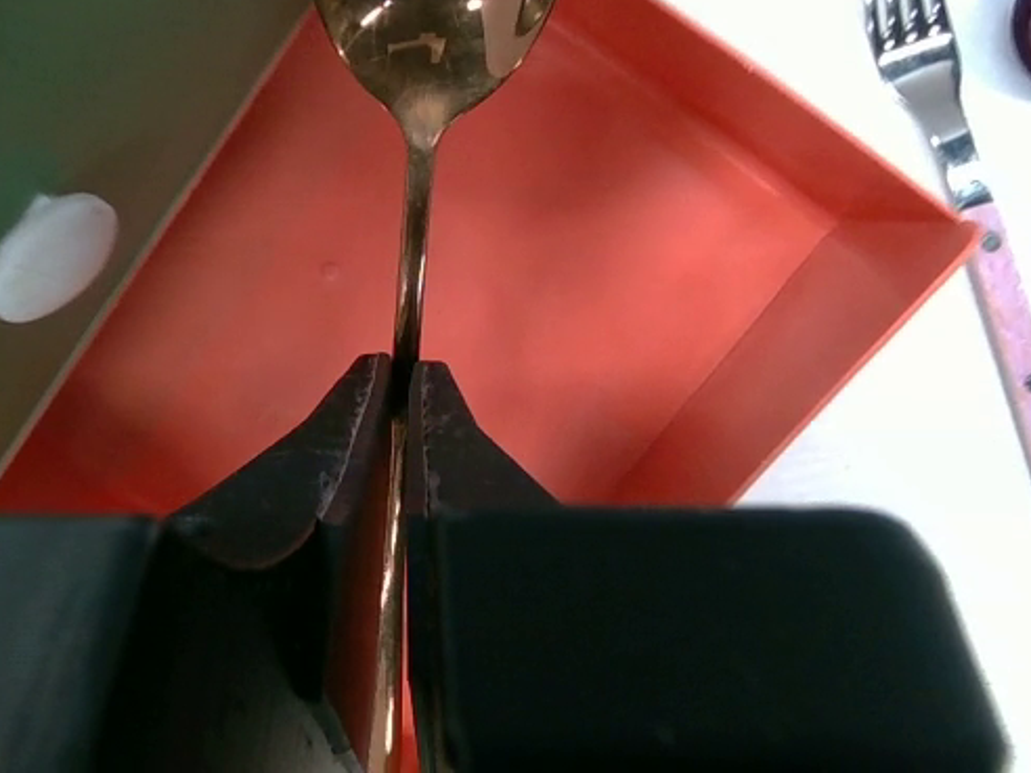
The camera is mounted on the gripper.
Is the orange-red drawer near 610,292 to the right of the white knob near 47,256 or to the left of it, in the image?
Right.

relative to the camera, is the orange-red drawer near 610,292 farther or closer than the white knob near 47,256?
Farther.

